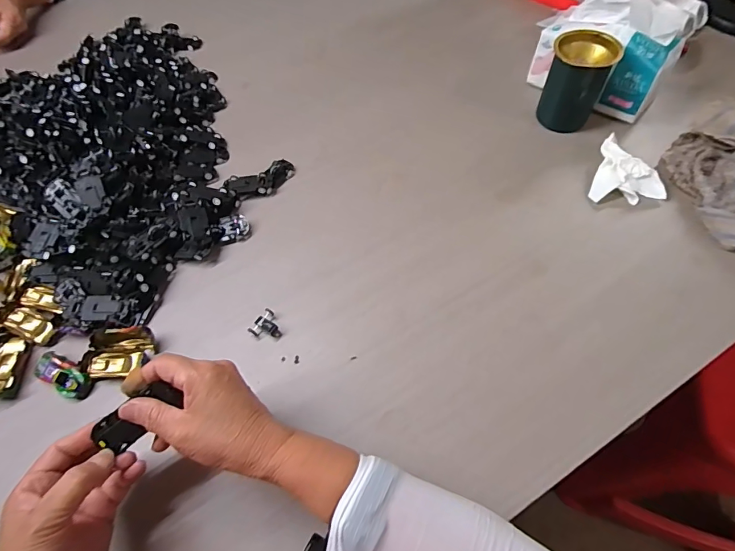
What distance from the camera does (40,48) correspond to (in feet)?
2.78

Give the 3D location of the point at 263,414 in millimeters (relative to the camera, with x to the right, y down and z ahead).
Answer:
(-81, 109, 329)

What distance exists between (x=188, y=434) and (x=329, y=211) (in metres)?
0.31

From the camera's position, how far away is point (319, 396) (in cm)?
41.5

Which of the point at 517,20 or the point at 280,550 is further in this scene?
the point at 517,20

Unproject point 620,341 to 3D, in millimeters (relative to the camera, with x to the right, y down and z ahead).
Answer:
(250, 66, 415)

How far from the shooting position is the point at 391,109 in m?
0.62

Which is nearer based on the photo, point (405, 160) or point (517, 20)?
point (405, 160)

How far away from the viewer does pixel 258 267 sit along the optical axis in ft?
1.62

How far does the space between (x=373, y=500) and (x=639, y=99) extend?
1.856 feet

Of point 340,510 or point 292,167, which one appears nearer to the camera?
point 340,510

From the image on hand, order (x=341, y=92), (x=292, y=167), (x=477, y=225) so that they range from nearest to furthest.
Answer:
(x=477, y=225) < (x=292, y=167) < (x=341, y=92)

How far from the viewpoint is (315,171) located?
0.57 meters

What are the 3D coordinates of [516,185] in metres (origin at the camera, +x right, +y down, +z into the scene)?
(0.192, -0.116, 0.541)

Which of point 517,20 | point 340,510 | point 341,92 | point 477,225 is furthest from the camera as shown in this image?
point 517,20

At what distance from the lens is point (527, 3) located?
745 millimetres

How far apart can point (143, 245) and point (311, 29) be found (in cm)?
52.5

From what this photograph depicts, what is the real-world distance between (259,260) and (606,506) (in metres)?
0.89

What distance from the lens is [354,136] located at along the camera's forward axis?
600mm

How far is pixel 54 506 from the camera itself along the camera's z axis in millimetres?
289

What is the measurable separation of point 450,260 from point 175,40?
634 mm

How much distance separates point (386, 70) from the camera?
66.4 cm

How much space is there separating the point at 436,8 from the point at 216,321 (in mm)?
680
